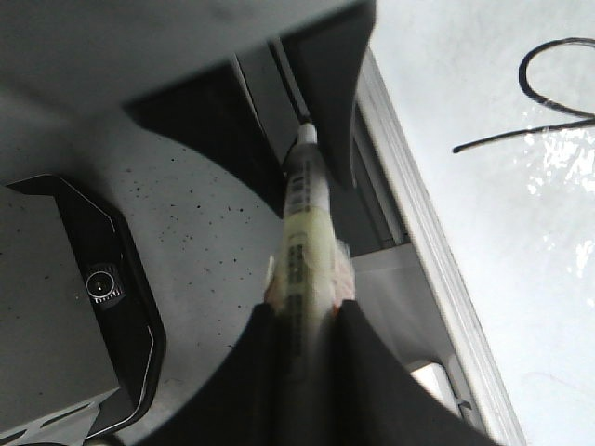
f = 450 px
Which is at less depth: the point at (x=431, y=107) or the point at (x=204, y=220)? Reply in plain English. Comparing how far the point at (x=431, y=107) and the point at (x=204, y=220) are from the camera, the nearer is the point at (x=431, y=107).
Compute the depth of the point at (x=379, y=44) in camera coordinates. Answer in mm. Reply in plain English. The point at (x=379, y=44) has a depth from the camera of 290 millimeters.
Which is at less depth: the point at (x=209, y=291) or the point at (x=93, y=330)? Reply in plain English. Of the point at (x=93, y=330) and the point at (x=209, y=291), the one nearer the lens is the point at (x=93, y=330).
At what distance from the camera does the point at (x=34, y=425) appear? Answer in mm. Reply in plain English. From the viewpoint of this photo, the point at (x=34, y=425) is 562 millimeters away.
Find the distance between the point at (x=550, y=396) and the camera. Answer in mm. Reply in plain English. The scene depth at the point at (x=550, y=396) is 258 millimeters.
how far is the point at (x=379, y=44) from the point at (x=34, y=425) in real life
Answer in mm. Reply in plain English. As the crow flies, the point at (x=34, y=425) to the point at (x=379, y=44) is 592 millimeters.
